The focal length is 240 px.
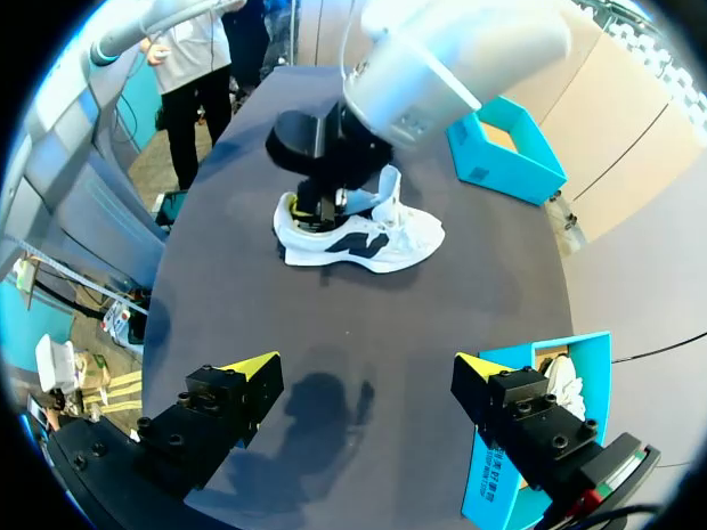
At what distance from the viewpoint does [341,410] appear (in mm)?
327

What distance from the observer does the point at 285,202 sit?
0.335 metres

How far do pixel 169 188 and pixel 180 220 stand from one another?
1429 millimetres

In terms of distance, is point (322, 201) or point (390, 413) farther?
point (390, 413)

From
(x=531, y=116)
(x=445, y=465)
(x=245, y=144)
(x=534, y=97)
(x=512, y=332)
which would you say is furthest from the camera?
(x=531, y=116)

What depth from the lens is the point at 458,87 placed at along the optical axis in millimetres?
120

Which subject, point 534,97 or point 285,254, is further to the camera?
point 534,97

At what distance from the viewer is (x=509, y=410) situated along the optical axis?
0.174 ft

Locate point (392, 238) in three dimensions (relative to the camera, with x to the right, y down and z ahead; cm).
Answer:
(6.1, -4.1, 37.1)

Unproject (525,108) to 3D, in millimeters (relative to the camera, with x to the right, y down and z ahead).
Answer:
(599, -569, 554)

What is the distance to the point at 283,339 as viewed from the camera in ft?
1.188

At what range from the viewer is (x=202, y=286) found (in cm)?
37.7

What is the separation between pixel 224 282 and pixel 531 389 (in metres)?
0.440

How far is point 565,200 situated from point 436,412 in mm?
2560

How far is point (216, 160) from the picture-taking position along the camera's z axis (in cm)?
48.8

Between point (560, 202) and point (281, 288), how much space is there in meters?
2.691

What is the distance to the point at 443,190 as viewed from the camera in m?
0.511

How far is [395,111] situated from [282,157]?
11.0 centimetres

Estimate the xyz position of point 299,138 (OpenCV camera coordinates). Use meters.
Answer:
(-0.052, -0.119, 0.200)

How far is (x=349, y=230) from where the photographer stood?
1.102 ft

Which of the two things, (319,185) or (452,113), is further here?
(319,185)

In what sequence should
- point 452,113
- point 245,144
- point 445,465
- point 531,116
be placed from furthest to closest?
point 531,116
point 245,144
point 445,465
point 452,113

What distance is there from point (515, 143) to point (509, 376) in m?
0.913
